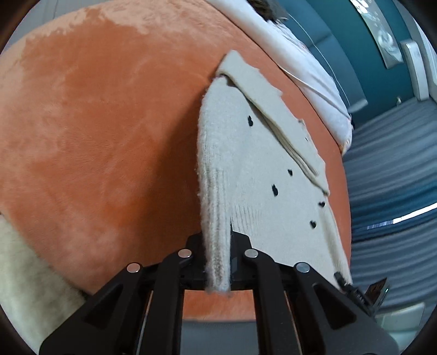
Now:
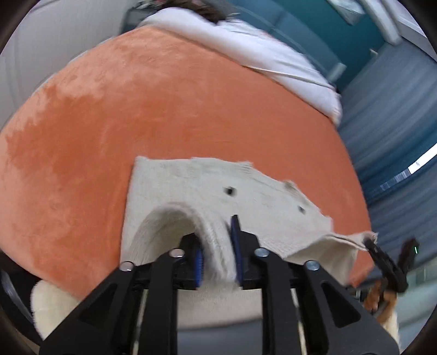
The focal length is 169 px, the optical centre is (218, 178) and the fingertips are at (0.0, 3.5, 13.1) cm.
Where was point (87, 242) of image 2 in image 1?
[73, 178]
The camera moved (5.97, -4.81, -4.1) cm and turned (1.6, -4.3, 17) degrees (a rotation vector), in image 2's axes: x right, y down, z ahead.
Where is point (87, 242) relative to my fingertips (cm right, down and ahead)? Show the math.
Same point in image 1: (73, 178)
Lens distortion: too large to triangulate
Depth ≈ 17.7 cm
Right of the camera ≈ -19.2 cm
Down from the camera ≈ 9.4 cm
Offset = (right, down, depth) − fingertips = (-19.2, 9.4, 17.7) − (0.0, 3.5, 13.1) = (-19.2, 5.9, 4.6) cm
Between the fingers? no
